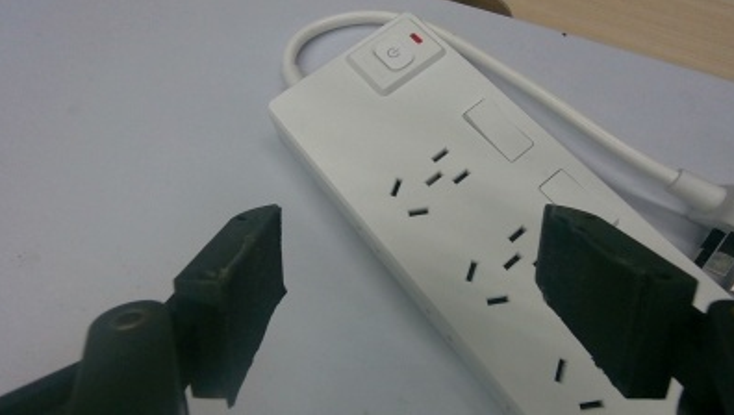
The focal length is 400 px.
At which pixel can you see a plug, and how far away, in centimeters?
(733, 236), 15.2 centimeters

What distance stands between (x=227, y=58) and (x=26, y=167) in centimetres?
11.6

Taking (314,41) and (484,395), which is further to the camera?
(314,41)

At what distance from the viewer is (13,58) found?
23.4 centimetres

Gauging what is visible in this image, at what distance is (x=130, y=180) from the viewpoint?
201mm

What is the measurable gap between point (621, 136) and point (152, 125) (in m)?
0.236

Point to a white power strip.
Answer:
(464, 197)

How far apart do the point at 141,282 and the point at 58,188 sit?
7.1cm

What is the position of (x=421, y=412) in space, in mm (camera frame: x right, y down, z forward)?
(21, 80, 156)

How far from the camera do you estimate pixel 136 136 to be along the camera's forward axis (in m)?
0.210

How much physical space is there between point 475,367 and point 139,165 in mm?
183

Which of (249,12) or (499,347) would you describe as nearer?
(499,347)

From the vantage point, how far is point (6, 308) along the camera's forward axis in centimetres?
18.2

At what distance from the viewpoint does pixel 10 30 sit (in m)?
0.242

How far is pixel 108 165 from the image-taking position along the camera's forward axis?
20.5 centimetres

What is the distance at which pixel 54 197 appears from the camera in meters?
0.200

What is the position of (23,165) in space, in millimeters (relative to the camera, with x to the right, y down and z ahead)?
(-176, -21, 208)

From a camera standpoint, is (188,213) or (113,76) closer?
(188,213)

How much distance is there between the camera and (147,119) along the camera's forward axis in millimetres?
213
